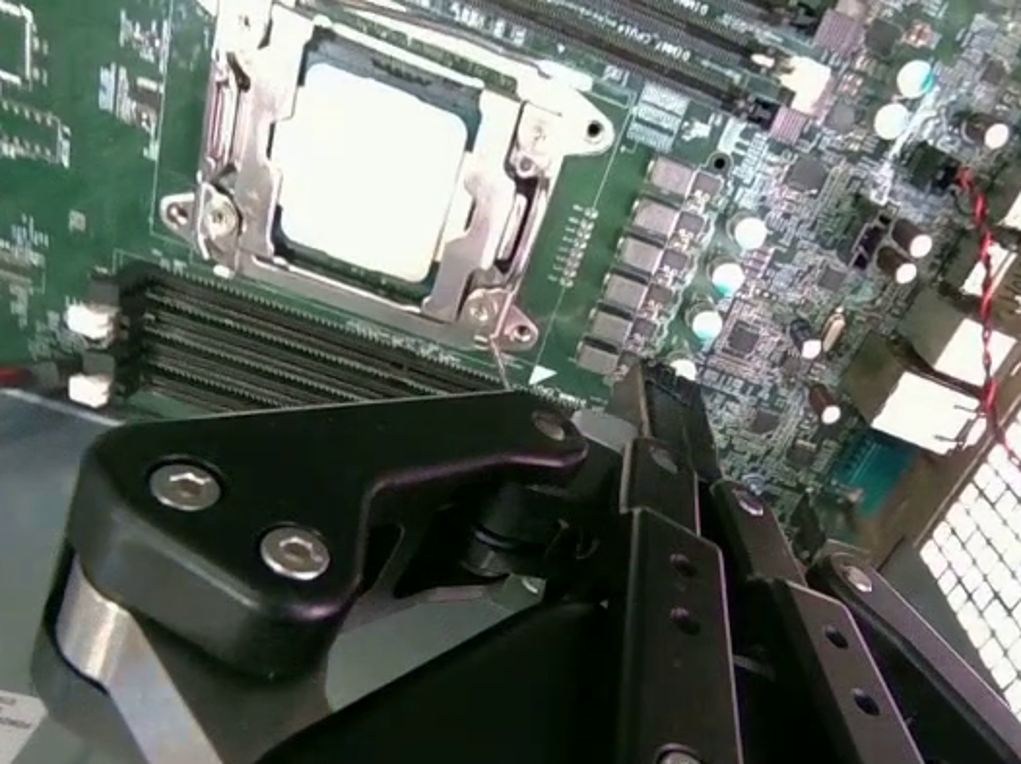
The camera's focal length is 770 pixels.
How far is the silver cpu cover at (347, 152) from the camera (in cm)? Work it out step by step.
Actual size ≈ 8.3 cm
Edges: (206, 108), (543, 215)
Apparent size = √((543 - 206)² + (215 - 108)²) = 354 px
Distance = focal length × actual size / apparent size = 770 × 8.3 / 354 = 18.1 cm
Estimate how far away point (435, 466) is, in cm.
9.6
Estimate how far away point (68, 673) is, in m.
0.079
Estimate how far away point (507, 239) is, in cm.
19.6
